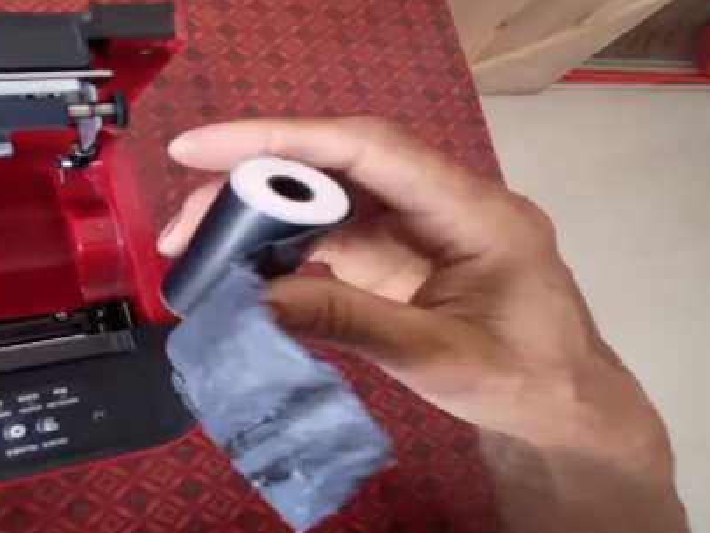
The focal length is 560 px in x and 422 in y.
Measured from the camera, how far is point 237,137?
13.4cm

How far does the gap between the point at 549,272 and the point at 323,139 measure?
0.068 meters

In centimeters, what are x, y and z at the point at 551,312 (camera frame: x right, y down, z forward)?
(4.4, 1.4, 16.1)

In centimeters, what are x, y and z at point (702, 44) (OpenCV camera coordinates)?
(86.5, -79.3, 187.5)

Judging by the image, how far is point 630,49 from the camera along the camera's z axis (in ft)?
5.917

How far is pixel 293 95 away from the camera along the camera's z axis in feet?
1.170

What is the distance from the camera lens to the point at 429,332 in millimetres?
151

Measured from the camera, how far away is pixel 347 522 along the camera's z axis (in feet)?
1.052

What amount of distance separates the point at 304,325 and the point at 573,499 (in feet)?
0.466

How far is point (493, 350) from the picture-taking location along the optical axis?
0.515ft

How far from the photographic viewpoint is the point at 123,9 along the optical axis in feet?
0.432

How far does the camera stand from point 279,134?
13.5cm

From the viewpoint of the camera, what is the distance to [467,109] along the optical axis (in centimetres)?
43.2

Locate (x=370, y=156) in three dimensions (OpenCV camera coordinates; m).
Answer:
(0.002, -0.035, 0.141)
